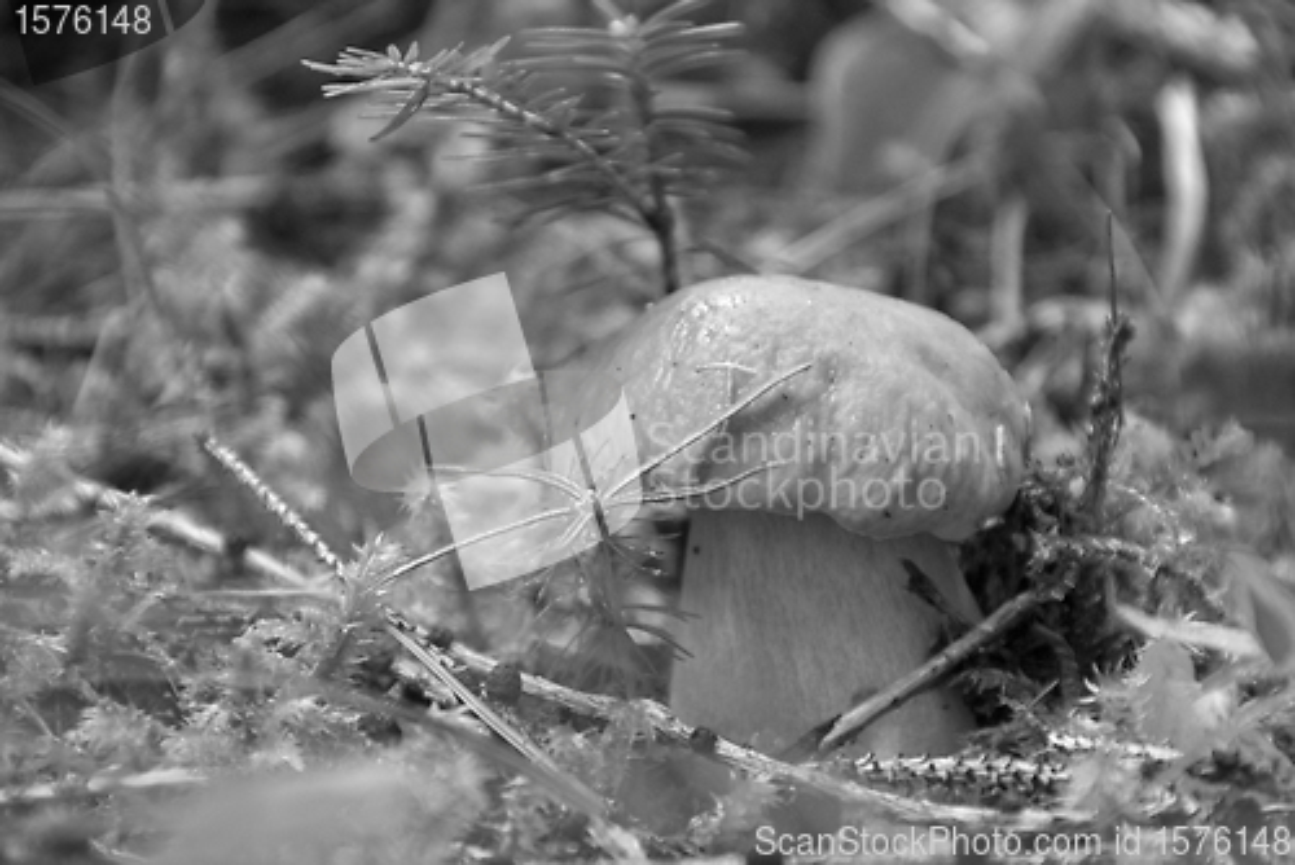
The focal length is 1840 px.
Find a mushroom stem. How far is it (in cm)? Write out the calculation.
Pixel: (811, 630)
Opposite edges: (682, 602), (967, 710)
Apparent span = √((967 - 682)² + (710 - 602)²) = 305 px
Actual span ≈ 5.3 cm
Distance = focal length · actual span / apparent span = 1840 · 5.3 / 305 = 32.0 cm
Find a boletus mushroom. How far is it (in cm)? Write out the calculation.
Pixel: (817, 495)
Opposite edges: (786, 278), (858, 749)
Apparent span = √((858 - 786)² + (749 - 278)²) = 476 px
Actual span ≈ 7.9 cm
Distance = focal length · actual span / apparent span = 1840 · 7.9 / 476 = 30.5 cm
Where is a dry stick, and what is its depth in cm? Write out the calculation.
Pixel: (778, 767)
Opposite edges: (451, 653), (1083, 824)
Apparent span = √((1083 - 451)² + (824 - 653)²) = 655 px
Actual span ≈ 10.3 cm
Distance = focal length · actual span / apparent span = 1840 · 10.3 / 655 = 28.9 cm
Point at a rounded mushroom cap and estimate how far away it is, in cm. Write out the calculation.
Pixel: (827, 418)
Opposite edges: (584, 356), (1024, 449)
Apparent span = √((1024 - 584)² + (449 - 356)²) = 450 px
Actual span ≈ 7.3 cm
Distance = focal length · actual span / apparent span = 1840 · 7.3 / 450 = 29.8 cm
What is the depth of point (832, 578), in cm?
32.0
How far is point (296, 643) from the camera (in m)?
0.293
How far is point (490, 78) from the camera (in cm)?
31.4
